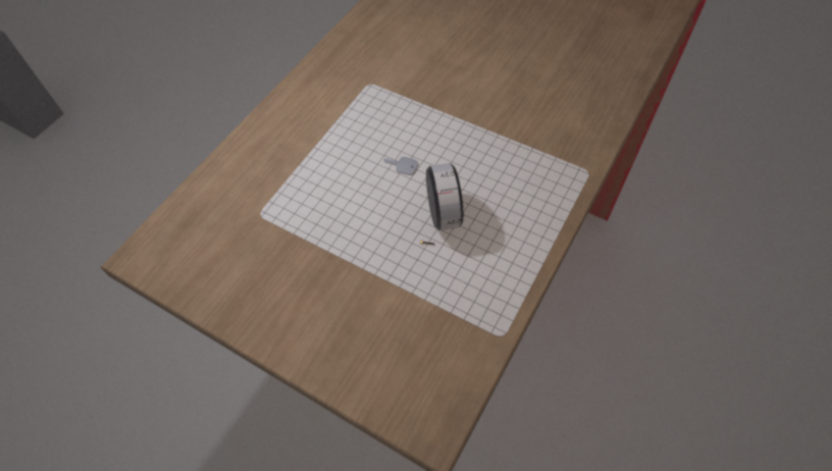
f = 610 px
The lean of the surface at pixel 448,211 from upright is 28°.
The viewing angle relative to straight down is 32°.
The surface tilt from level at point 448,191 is 28°.
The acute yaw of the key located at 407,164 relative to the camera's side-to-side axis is 21°.
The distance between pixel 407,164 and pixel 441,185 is 0.134 m.
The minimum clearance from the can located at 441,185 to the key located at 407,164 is 0.046 m.
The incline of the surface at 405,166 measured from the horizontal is 0°.
